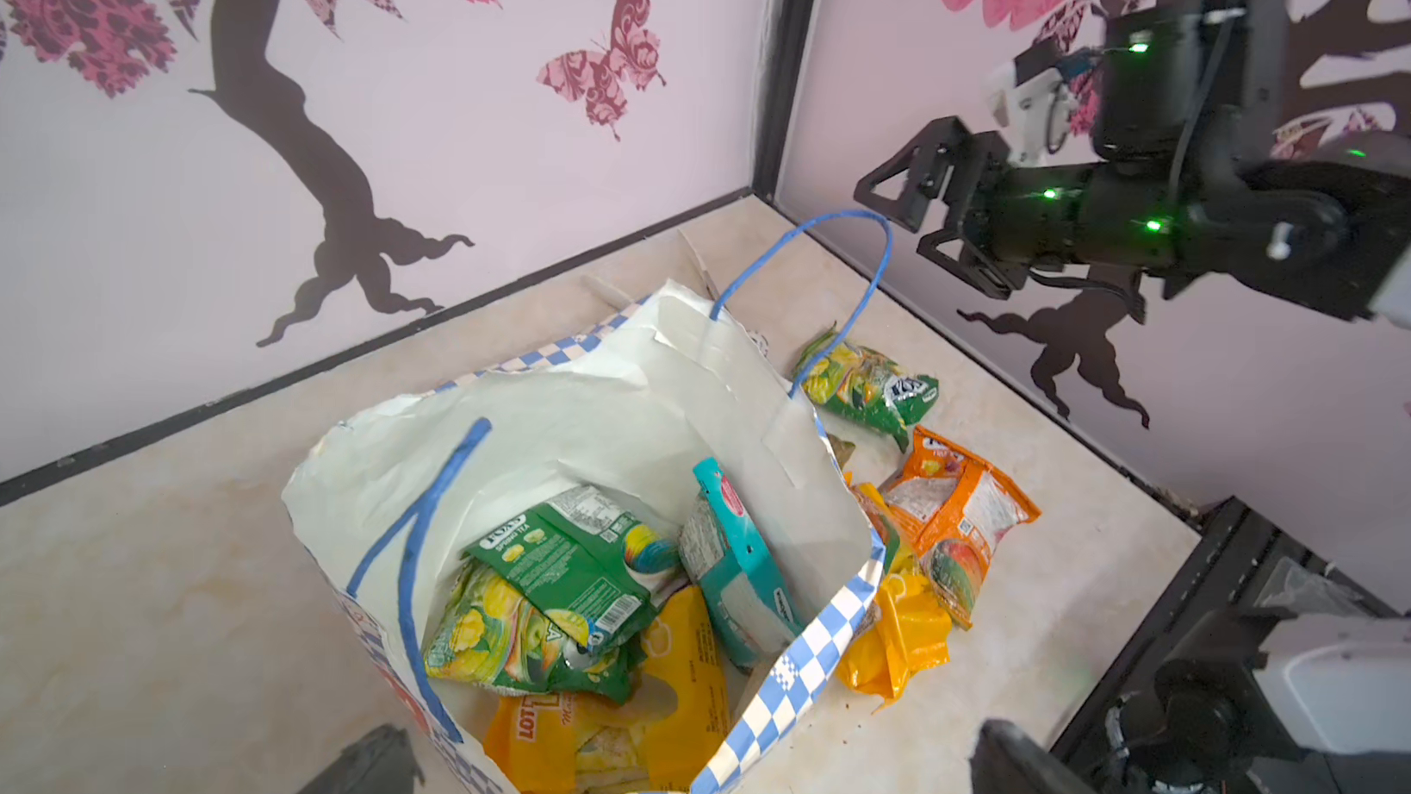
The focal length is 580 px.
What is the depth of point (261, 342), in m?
0.627
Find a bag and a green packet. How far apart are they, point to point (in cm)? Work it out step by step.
Bag: pixel (655, 392), depth ≈ 44.8 cm
Green packet: pixel (857, 384), depth ≈ 62.1 cm
Offset across the image ≈ 20.8 cm
Depth offset = 62.1 − 44.8 = 17.3 cm
Total distance = √(offset across the image² + depth offset²) = √(20.8² + 17.3²) = 27.1 cm
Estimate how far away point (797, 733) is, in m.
0.458
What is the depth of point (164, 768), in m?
0.412
